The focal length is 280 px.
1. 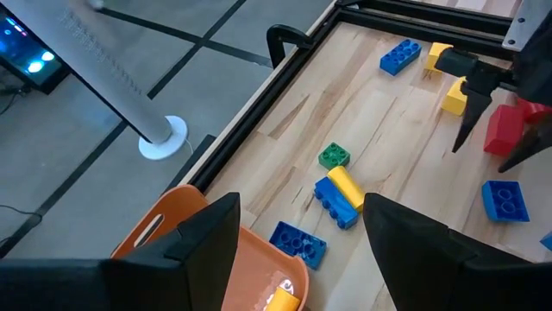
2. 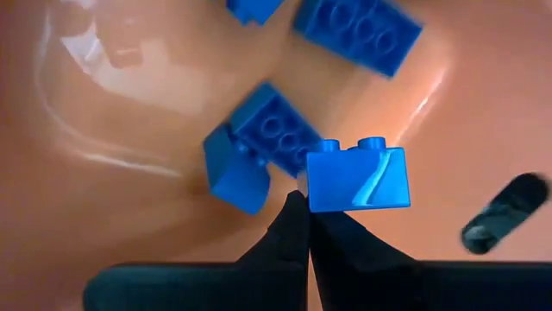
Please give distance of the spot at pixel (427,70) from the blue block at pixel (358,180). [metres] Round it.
0.14
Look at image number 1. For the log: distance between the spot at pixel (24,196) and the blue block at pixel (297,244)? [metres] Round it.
2.00
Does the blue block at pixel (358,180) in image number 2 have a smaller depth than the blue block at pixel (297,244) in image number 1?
yes
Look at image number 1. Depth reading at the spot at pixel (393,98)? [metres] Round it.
0.44
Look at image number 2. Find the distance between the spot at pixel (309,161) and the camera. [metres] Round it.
0.09
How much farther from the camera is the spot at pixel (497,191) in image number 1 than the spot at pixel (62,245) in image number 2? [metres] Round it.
0.22
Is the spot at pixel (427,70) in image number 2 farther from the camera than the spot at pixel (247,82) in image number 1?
no
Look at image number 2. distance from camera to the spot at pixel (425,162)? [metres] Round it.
0.20
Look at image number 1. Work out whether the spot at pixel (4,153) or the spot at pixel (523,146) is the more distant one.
spot at pixel (4,153)
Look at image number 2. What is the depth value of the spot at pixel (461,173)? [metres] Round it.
0.18
